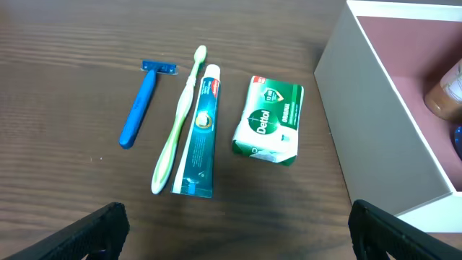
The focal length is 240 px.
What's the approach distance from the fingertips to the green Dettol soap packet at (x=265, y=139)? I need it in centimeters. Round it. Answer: It's 11 cm.
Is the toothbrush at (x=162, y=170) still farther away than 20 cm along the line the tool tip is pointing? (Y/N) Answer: N
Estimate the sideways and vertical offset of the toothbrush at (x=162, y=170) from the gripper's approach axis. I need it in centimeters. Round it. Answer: The in-plane displacement from the gripper axis to the toothbrush at (x=162, y=170) amounts to 6 cm to the left and 5 cm down.
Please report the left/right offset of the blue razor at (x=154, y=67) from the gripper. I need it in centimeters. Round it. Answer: My estimate is 9 cm to the left.
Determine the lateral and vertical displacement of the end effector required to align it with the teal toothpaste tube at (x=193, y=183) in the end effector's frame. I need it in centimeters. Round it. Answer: The gripper should go 3 cm to the left and 5 cm down.
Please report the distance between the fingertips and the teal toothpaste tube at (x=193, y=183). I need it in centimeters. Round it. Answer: I estimate 11 cm.
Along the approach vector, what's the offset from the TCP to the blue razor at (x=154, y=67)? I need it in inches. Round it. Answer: 8 in.
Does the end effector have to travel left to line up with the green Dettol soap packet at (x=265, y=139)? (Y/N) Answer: N
